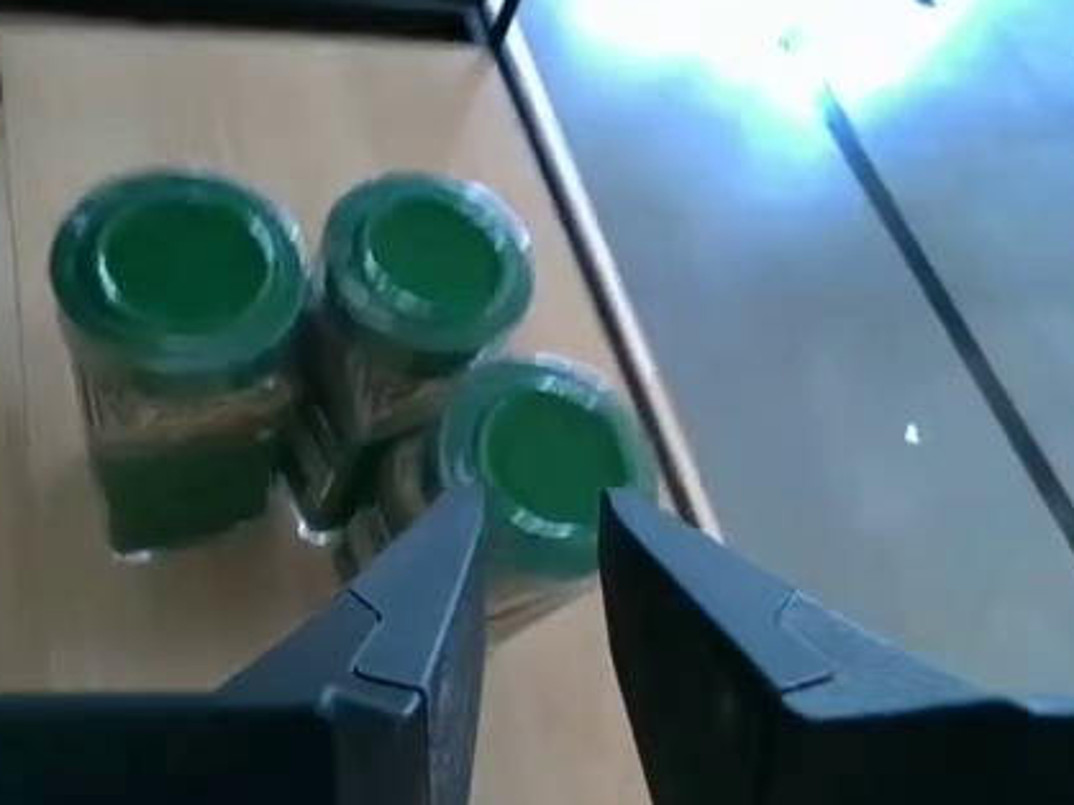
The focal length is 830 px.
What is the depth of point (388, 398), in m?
0.17
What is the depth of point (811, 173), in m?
1.84
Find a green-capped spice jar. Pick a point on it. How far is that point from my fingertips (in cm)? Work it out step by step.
Where the fingertips would meet: at (548, 516), depth ≈ 10.9 cm
Green-capped spice jar: at (178, 270), depth ≈ 14.9 cm
Ahead = object depth - fingertip depth = 14.9 - 10.9 = 4.0 cm
Right of the fingertips ≈ -6.3 cm
Down from the fingertips ≈ -3.7 cm
Distance = √(ahead² + right² + down²) = √(4.0² + (-6.3)² + (-3.7)²) = 8.3 cm
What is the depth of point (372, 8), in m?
0.40
